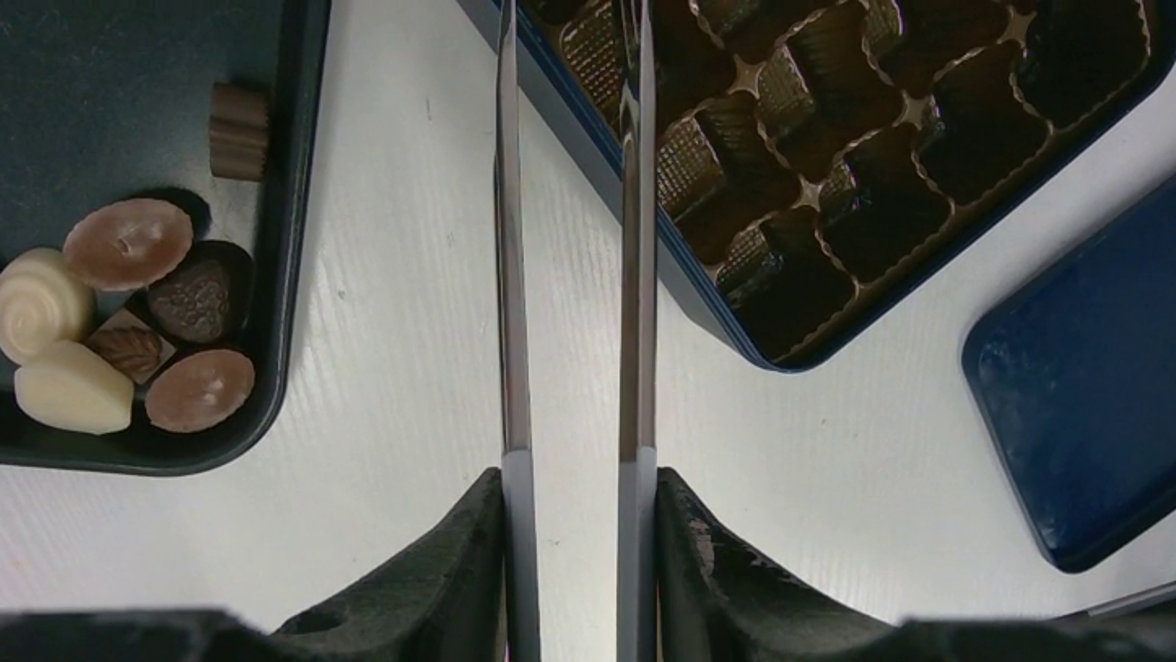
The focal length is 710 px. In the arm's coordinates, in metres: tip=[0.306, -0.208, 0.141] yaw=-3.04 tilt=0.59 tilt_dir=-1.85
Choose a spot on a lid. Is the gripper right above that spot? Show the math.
Lid: pixel (1128, 409)
Spot straight below the gripper: (501, 330)
Error right in the image ≈ 0.330 m
Error up in the image ≈ -0.065 m
Image right, in the arm's axes = (cos(yaw), sin(yaw)) = (cos(-3.04), sin(-3.04)) = (-0.995, -0.101)
Image up, in the arm's axes = (-sin(yaw), cos(yaw)) = (0.101, -0.995)
Move = error right × image right + error up × image up = 0.330 × (-0.995, -0.101) + (-0.065) × (0.101, -0.995) = (-0.335, 0.031) m
Target = tip + move = (0.306, -0.208) + (-0.335, 0.031) = (-0.029, -0.177) m
Length of the move = √((-0.335)² + 0.031²) = 0.336 m
Lined up (within 0.02 m)? 0.336 ≥ 0.02, so no
